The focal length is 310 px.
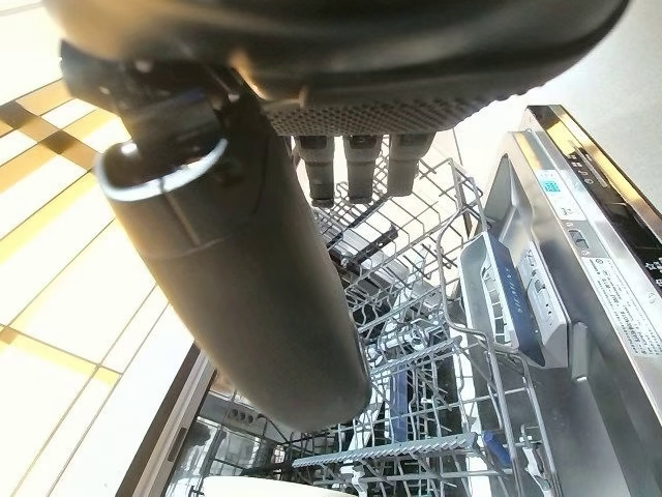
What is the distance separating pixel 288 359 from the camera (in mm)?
69

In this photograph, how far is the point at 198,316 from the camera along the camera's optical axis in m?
0.061

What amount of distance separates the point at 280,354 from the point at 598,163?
476 mm

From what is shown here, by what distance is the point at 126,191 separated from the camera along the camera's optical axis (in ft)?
0.161

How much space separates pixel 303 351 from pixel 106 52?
62mm

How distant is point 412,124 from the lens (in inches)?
2.92

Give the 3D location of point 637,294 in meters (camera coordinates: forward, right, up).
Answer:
(0.240, 0.238, -0.027)

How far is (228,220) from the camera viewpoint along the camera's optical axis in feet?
0.176

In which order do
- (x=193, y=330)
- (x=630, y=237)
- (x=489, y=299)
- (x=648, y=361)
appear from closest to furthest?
(x=193, y=330), (x=648, y=361), (x=630, y=237), (x=489, y=299)

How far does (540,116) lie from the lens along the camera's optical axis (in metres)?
0.498

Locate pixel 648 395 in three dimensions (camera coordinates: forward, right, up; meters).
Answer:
(0.194, 0.201, -0.086)

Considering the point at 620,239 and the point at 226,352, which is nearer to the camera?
the point at 226,352

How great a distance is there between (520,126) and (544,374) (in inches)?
15.40

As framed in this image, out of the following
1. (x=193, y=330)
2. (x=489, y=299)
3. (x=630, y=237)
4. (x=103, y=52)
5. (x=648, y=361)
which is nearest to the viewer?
(x=103, y=52)

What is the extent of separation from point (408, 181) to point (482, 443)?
0.252 meters

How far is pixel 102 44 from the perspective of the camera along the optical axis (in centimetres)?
4.1

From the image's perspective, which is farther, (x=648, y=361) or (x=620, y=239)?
(x=620, y=239)

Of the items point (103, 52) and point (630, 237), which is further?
point (630, 237)

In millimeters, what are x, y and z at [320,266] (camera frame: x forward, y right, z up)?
(71, -2, -2)

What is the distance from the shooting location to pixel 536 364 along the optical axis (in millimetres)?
322

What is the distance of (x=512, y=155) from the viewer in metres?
0.480

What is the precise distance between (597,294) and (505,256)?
0.171m

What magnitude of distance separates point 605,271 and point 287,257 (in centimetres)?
31.9
